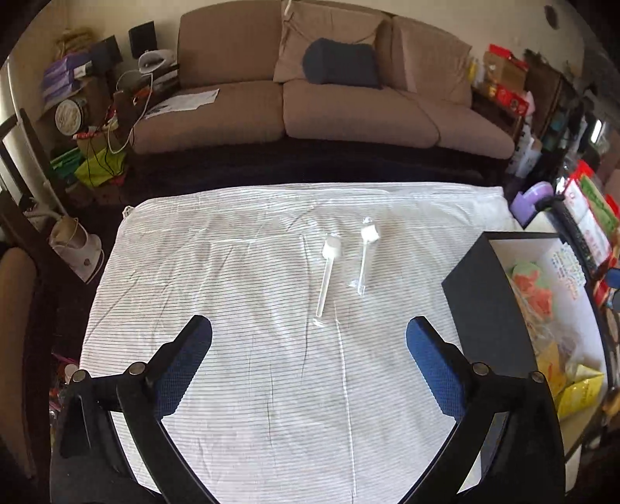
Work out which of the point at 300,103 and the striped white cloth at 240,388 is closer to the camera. The striped white cloth at 240,388
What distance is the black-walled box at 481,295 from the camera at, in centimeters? Roughly 22.6 centimetres
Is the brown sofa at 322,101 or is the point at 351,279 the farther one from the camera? The brown sofa at 322,101
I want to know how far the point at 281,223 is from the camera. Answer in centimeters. Roughly 36.9 centimetres
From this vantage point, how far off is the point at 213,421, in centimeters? Roughly 19.6 centimetres
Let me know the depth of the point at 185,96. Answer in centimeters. Roughly 77.8 centimetres
